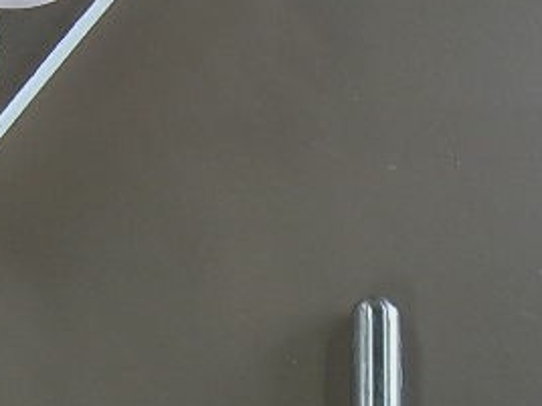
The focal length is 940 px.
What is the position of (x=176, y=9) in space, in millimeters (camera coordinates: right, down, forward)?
(-48, -101, 502)

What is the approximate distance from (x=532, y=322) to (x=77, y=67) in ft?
0.865

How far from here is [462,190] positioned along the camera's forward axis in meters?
0.481

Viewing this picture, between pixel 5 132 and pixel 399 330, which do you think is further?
pixel 5 132

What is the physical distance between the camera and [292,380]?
17.71 inches

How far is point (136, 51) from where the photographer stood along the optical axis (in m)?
0.494

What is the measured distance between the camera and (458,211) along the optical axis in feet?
1.567

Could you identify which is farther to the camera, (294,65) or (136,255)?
(294,65)

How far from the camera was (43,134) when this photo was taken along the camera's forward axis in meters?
0.479

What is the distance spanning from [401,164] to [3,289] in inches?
8.02

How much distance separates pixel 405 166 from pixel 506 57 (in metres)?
0.086

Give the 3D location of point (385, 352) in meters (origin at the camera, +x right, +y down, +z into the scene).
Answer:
(0.054, 0.071, 0.440)

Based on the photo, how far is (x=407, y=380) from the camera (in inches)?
17.79

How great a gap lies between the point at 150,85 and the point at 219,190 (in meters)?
0.066

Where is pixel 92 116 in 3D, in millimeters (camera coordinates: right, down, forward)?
(-89, -43, 483)

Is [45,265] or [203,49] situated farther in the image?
[203,49]

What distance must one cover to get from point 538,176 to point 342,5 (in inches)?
5.50

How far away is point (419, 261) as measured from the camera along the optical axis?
46.9cm

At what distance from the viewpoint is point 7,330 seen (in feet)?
1.479

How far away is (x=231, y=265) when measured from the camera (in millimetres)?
464

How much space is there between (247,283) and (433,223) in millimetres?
100
